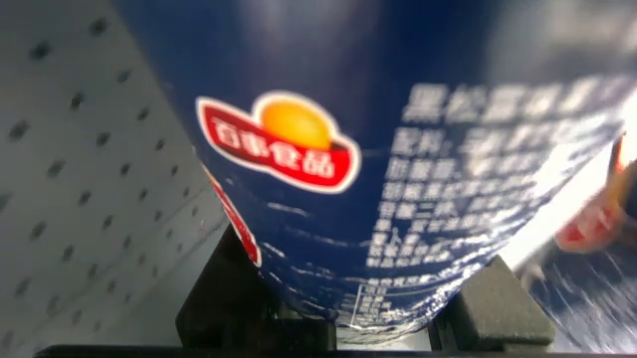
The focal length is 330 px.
Compute the depth of point <175, 148> in camera coordinates. Use cm. The camera is 20.5 cm from point <175, 148>.
Compute the depth of point <26, 95> in camera coordinates. Use cm. The camera is 12.6 cm from point <26, 95>.
Compute the depth of point <101, 330> in camera coordinates. Use cm. The camera is 22.5 cm from point <101, 330>.
Compute the depth of point <187, 169> in camera coordinates. Use cm. The camera is 22.4 cm from point <187, 169>.
Compute the depth of point <174, 261> in camera coordinates. Use cm. The camera is 25.9 cm from point <174, 261>.
